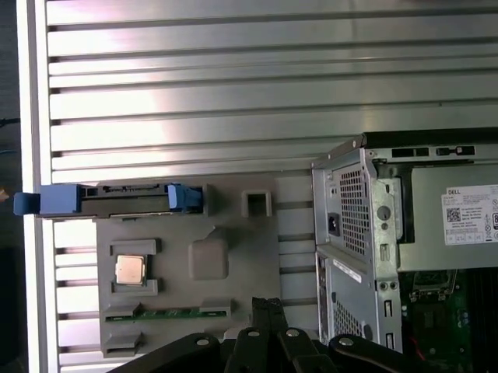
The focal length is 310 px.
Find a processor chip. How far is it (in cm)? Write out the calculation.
Location: (130, 266)
Endpoints: (115, 270), (145, 270)
Size in the image = 145 - 115 = 30 px
Physical size: about 3.4 cm
Depth = focal length * physical size / size in the image = 310 * 3.4 / 30 = 35.1 cm
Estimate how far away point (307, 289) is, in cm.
37.7
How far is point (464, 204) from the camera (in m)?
0.224
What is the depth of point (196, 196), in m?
0.309
